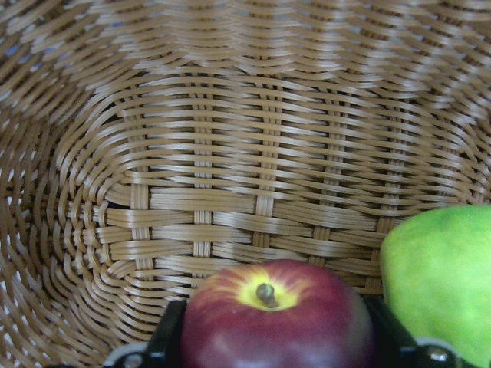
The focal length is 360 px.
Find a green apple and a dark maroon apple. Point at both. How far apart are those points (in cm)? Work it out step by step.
Green apple: pixel (435, 257), depth ≈ 15.1 cm
Dark maroon apple: pixel (281, 313), depth ≈ 12.8 cm
Difference in the image plane ≈ 6.9 cm
Depth difference = 15.1 - 12.8 = 2.3 cm
Distance = sqrt(difference in the image plane^2 + depth difference^2) = sqrt(6.9^2 + 2.3^2) = 7.3 cm
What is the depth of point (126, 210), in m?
0.18
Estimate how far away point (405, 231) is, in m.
0.17
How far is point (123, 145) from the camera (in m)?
0.17
